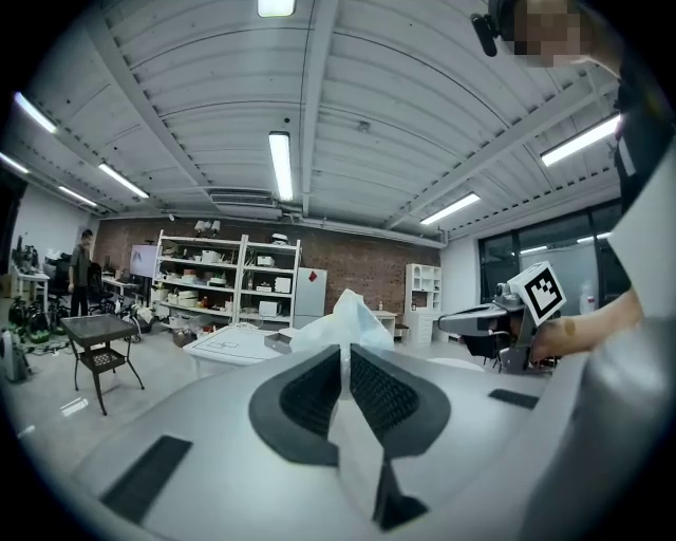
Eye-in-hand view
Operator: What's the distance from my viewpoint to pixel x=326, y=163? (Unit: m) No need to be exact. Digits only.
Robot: 1.99
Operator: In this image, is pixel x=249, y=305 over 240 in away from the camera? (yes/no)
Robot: No.
